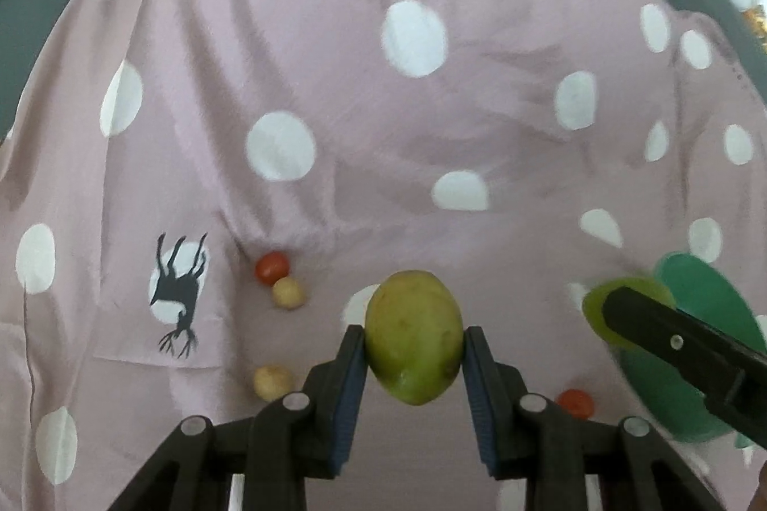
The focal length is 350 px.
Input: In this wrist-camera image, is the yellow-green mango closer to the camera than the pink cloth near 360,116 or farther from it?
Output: Closer
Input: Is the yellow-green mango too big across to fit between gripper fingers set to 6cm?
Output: No
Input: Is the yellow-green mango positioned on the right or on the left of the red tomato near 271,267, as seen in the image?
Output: Right
